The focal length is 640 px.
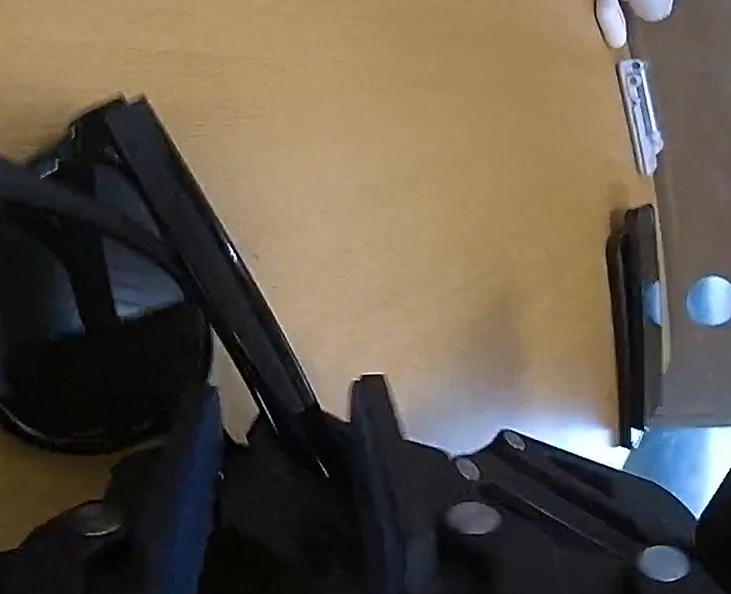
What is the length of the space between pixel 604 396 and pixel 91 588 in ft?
1.27

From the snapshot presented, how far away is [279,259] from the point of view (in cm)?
15.6

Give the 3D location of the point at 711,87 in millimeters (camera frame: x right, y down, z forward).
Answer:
(368, -205, 568)

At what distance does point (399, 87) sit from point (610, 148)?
0.31 m

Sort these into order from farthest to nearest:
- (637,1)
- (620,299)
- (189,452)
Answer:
(637,1) > (620,299) > (189,452)

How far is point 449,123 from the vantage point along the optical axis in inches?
9.26

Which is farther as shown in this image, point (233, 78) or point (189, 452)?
point (233, 78)

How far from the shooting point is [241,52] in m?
0.15

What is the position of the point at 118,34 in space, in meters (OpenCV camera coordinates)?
(-0.051, -0.055, 0.118)

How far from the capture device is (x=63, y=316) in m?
0.10

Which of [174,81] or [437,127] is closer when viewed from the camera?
[174,81]

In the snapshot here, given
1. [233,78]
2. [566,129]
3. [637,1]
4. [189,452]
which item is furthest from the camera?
[637,1]

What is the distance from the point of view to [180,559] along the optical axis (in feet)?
0.25

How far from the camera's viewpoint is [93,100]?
0.11 m

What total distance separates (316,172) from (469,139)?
101mm

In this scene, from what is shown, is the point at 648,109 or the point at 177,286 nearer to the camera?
the point at 177,286

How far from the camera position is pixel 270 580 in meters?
0.12

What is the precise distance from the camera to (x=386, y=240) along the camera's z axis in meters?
0.20

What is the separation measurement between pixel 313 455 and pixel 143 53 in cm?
9.0

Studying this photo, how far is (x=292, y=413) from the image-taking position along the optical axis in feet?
0.37

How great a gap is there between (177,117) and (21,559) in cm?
9.8

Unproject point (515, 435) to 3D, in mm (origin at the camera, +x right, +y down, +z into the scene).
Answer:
(41, 38, 169)

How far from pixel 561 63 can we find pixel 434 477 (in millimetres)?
348
